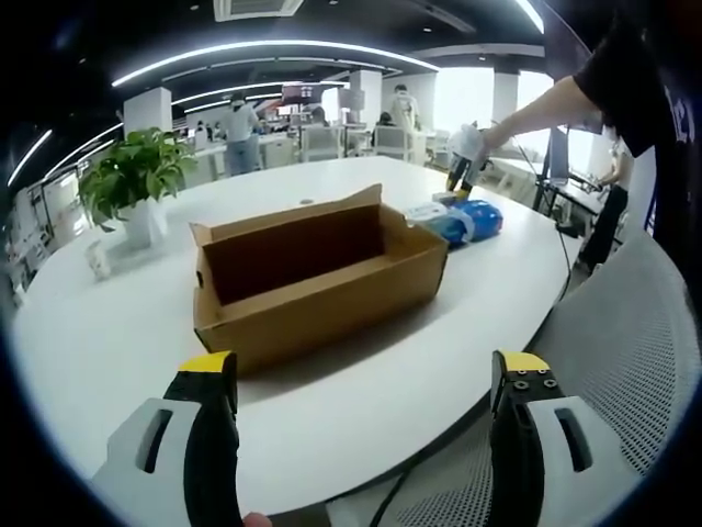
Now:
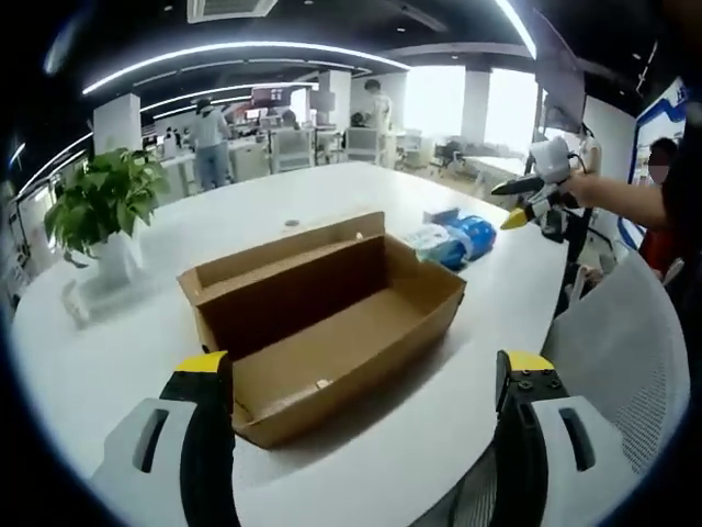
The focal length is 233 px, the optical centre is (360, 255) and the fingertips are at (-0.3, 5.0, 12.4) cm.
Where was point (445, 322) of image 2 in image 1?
[430, 283]
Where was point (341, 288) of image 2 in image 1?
[336, 248]
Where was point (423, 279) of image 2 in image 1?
[410, 242]
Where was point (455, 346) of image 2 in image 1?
[443, 309]
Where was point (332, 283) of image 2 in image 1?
[327, 242]
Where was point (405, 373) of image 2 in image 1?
[386, 326]
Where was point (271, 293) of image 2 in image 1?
[270, 242]
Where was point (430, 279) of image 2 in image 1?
[415, 241]
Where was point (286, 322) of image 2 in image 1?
[283, 272]
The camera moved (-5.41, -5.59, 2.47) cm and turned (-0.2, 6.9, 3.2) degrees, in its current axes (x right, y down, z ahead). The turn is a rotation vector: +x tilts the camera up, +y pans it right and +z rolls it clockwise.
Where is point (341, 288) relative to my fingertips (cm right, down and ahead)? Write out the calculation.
In image 1: (336, 248)
Lens distortion: small
Without the rotation = (336, 248) rotated by (0.2, -6.9, -3.2) degrees = (307, 249)
Parallax in y = 249 - 288 = -39 px
Pixels from centre = 249 - 255 = -6 px
Depth = (focal length · move down - pixels from centre · move ahead) / parallax = (233 · (-5.59) - (-6) · 2.47) / (-39) = (-1302.47 - (-14.82)) / (-39) = -1287.65 / (-39) = 33.0 cm
Right of the camera = (x - centre x) · depth / focal length = (341 - 360) · 33.0 / 233 = -2.7 cm
Down from the camera = (y - centre y) · depth / focal length = (288 - 255) · 33.0 / 233 = 4.7 cm
Offset = (right, down, depth) - fingertips = (-2.7, 4.7, 33.0) - (-0.3, 5.0, 12.4) = (-2.4, -0.3, 20.6) cm
Would the fingertips close on that exact spot? no
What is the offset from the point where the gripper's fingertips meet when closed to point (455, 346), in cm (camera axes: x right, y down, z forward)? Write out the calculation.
In image 1: (443, 309)
Lens distortion: too large to triangulate
Depth by eye ≈ 28.6 cm
Right of the camera ≈ 13.1 cm
Down from the camera ≈ 12.6 cm
Offset = (right, down, depth) - fingertips = (13.1, 12.6, 28.6) - (-0.3, 5.0, 12.4) = (13.4, 7.6, 16.2) cm
Would the fingertips close on that exact spot? no
